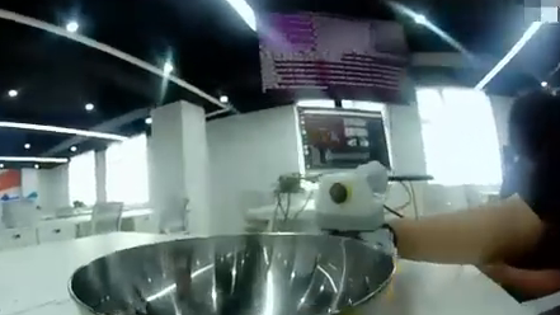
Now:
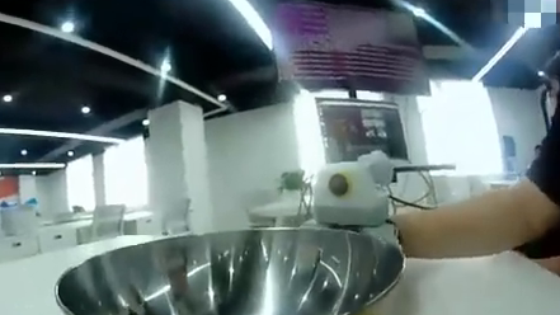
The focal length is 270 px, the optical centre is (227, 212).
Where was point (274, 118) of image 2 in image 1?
[275, 121]
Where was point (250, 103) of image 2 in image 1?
[252, 105]
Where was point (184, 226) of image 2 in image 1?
[181, 226]
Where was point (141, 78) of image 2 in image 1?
[144, 77]
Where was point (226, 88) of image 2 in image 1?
[228, 89]
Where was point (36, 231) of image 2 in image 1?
[35, 224]
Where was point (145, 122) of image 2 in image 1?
[148, 121]
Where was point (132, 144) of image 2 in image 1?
[135, 142]
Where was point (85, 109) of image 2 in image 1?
[89, 106]
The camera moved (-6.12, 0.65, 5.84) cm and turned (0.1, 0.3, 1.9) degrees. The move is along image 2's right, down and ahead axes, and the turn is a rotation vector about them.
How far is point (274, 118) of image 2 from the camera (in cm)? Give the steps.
Match in image 1: (275, 121)
Lens distortion: small
Corrected for the turn = (275, 121) rotated by (-0.1, -0.3, -1.9) degrees = (270, 120)
Disparity in x = 270 - 274 = -4 px, too small to triangulate
Depth ≈ 450.1 cm
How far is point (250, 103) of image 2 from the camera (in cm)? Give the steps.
Match in image 1: (252, 105)
Lens distortion: too large to triangulate
Depth ≈ 465.0 cm
